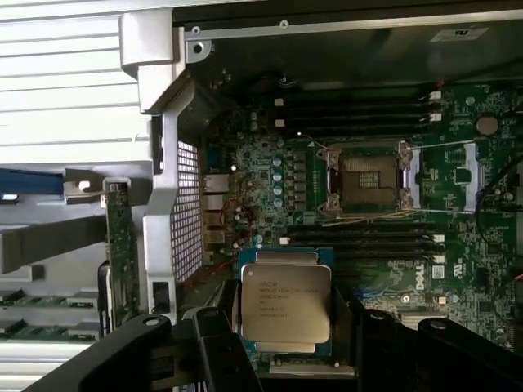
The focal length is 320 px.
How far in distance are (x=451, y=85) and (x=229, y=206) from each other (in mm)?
252

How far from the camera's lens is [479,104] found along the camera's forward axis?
1.026 feet

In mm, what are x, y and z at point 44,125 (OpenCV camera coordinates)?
(-253, -86, 372)

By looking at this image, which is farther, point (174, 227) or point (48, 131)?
point (48, 131)

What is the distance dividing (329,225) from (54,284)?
1.049 ft

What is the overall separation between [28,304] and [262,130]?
32.1 centimetres

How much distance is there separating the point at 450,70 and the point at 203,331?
11.73 inches

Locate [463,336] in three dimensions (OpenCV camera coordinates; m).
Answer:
(0.059, 0.040, 0.093)

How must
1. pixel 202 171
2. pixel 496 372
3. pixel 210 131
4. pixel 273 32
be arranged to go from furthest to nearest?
pixel 210 131
pixel 202 171
pixel 273 32
pixel 496 372

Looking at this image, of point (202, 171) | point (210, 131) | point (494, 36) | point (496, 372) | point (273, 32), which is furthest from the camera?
point (210, 131)

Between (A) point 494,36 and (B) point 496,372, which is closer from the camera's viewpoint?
(B) point 496,372

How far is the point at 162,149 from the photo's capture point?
203 millimetres

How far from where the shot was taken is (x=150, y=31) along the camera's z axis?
0.604ft

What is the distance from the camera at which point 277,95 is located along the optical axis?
1.075 ft

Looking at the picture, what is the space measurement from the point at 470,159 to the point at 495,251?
9.5 cm

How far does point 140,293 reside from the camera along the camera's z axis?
35.8cm

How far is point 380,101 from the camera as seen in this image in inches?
12.47

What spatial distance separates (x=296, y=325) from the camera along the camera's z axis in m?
0.140

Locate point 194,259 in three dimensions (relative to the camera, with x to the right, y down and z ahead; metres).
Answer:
(-0.055, 0.049, 0.267)

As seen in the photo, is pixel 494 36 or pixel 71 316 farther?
pixel 71 316

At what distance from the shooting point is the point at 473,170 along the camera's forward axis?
1.036ft

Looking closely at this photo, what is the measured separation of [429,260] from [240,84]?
254mm

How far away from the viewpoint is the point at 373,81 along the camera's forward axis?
12.04 inches
